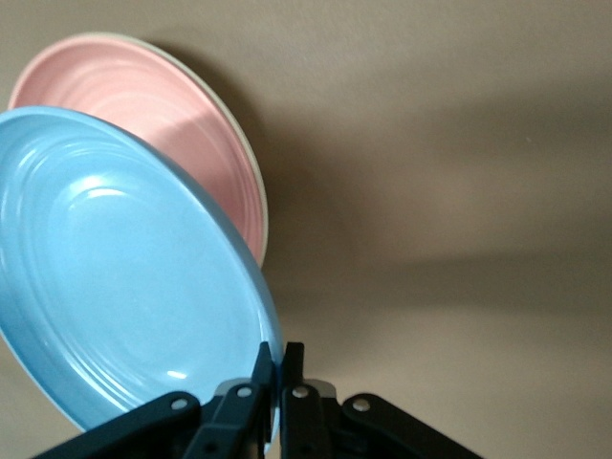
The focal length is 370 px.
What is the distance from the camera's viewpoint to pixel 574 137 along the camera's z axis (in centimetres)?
18.1

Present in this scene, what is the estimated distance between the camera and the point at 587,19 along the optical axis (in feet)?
0.54

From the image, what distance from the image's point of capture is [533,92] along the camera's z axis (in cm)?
17.9

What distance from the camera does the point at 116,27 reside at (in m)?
0.24

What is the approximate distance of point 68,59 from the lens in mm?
243

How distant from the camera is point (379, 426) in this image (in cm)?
9.9

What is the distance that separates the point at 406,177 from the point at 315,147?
5.8cm

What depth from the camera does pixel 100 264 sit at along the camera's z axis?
17.2 cm

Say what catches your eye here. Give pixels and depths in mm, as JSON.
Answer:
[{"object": "pink plate", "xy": [183, 115], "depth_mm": 239}, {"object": "sky-blue plate", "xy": [124, 277], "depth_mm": 170}]

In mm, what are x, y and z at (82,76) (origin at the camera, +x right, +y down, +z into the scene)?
(-153, -105, 249)

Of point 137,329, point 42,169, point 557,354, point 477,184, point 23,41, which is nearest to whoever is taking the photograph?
point 42,169

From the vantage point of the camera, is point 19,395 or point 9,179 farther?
point 19,395

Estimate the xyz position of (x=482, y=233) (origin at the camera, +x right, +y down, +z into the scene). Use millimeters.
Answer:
(101, 2, 213)

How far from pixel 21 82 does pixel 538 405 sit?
419 millimetres

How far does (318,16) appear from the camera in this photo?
0.648 ft

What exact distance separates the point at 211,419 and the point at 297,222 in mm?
157

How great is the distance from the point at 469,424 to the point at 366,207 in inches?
7.11

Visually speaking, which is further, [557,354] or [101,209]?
[557,354]
